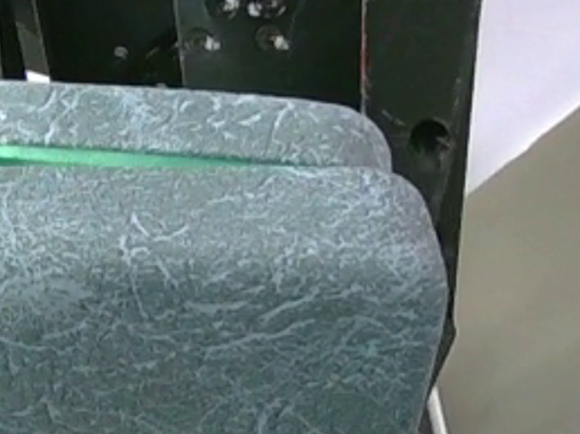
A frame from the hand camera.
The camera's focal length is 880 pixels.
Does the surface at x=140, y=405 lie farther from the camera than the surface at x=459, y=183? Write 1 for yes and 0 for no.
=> 0
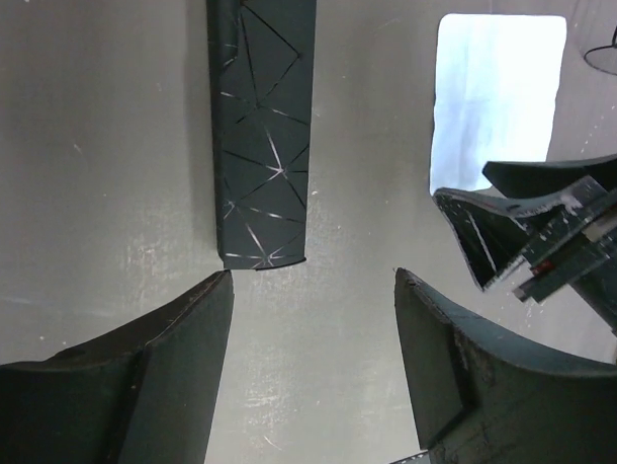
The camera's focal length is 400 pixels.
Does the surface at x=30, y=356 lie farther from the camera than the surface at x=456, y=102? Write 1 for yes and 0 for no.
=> 0
